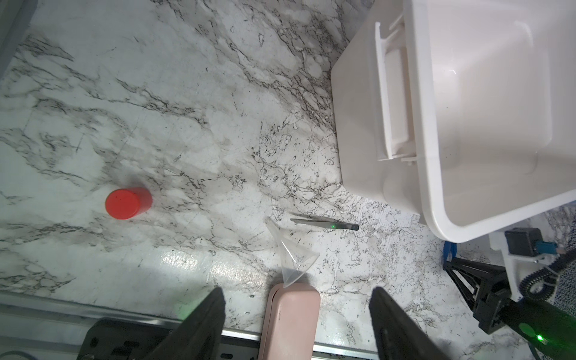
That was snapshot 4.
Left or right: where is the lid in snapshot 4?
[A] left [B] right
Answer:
A
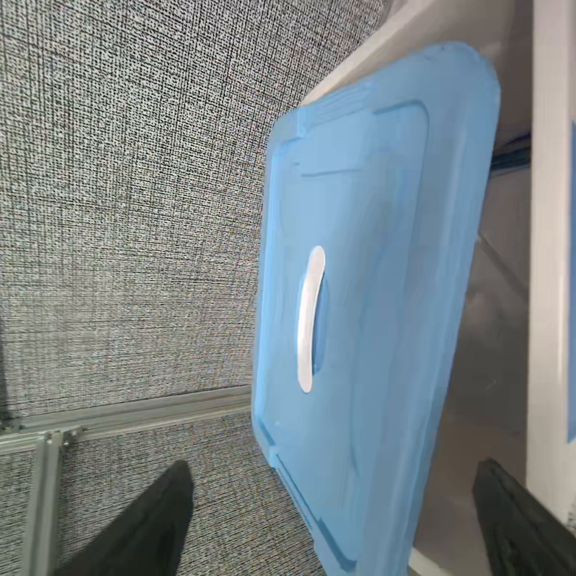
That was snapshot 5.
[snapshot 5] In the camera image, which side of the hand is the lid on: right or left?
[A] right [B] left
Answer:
A
